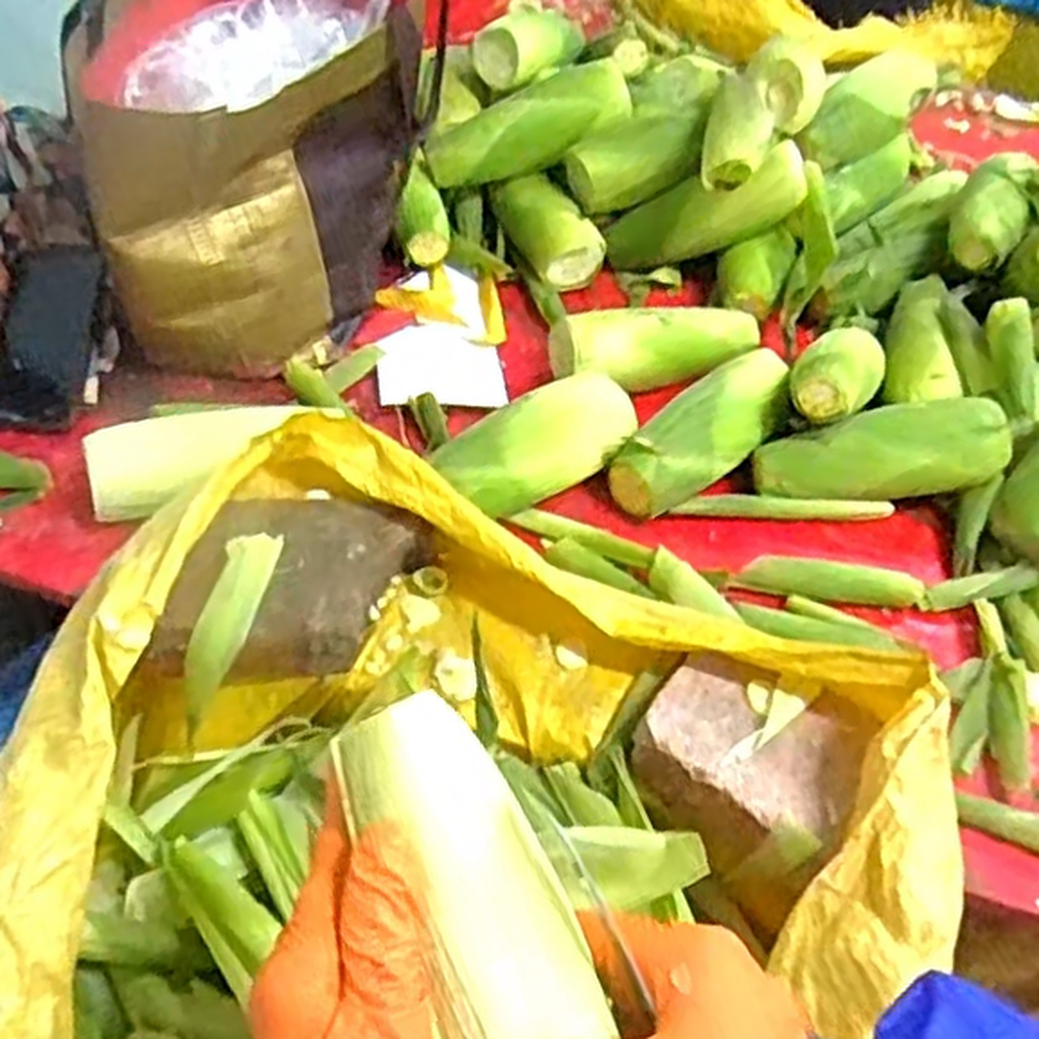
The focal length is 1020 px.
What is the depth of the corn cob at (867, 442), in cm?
78.1
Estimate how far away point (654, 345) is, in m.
0.836
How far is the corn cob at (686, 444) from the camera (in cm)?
80.1
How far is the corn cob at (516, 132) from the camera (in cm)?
95.1
